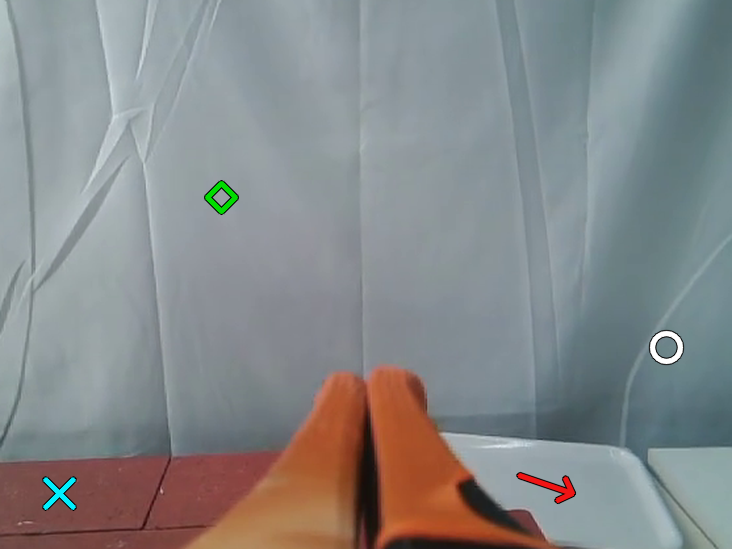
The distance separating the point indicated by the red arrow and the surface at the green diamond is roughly 51.9 cm.
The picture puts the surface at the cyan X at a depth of 63.3 cm.
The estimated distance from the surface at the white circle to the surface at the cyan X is 72.6 cm.
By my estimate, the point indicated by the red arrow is 73.6 cm from the camera.
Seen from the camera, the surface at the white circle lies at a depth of 85.2 cm.
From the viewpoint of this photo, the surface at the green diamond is 75.3 cm away.
